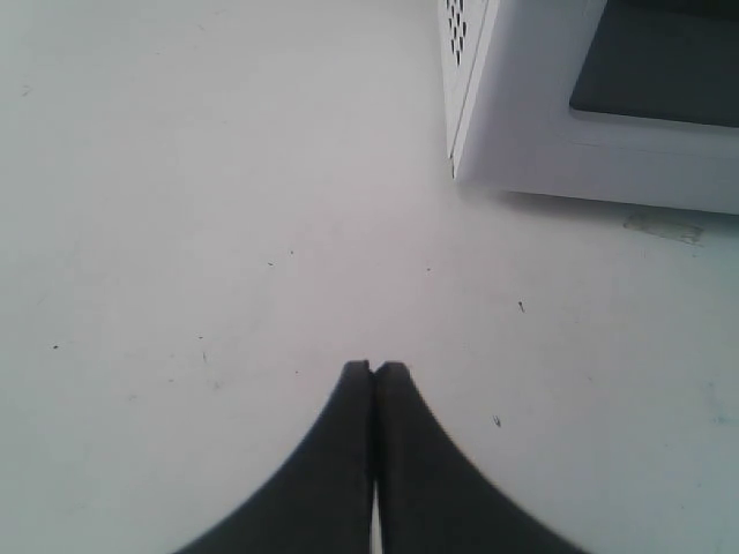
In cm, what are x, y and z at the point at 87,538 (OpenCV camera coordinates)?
(-9.8, 10.0, 20.0)

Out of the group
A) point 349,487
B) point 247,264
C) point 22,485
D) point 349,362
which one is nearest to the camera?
point 349,487

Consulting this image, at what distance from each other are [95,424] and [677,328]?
0.945 feet

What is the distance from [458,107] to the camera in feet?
1.13

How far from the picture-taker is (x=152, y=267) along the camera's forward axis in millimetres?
302

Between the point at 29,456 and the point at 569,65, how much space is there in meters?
0.29

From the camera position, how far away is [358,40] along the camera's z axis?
564 mm

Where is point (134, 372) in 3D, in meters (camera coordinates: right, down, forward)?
(-0.103, 0.053, 0.252)

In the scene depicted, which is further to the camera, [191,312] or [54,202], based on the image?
[54,202]

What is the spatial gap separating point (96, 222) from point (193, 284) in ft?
0.25

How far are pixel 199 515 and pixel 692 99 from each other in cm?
30.5

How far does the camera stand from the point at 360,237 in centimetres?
33.9

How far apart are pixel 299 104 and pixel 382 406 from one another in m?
0.39

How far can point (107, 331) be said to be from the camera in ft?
0.88

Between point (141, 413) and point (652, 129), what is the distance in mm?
301

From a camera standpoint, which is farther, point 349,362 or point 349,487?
point 349,362

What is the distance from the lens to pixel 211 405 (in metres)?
0.24

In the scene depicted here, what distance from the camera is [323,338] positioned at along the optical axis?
278 millimetres

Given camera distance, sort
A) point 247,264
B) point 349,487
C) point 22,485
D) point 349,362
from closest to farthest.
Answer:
point 349,487 → point 22,485 → point 349,362 → point 247,264

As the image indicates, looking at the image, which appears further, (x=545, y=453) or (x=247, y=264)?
(x=247, y=264)

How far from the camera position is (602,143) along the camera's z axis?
0.33 meters

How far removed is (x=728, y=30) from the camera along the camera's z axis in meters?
0.27

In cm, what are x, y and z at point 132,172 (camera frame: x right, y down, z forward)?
(-14.9, -5.0, 36.3)
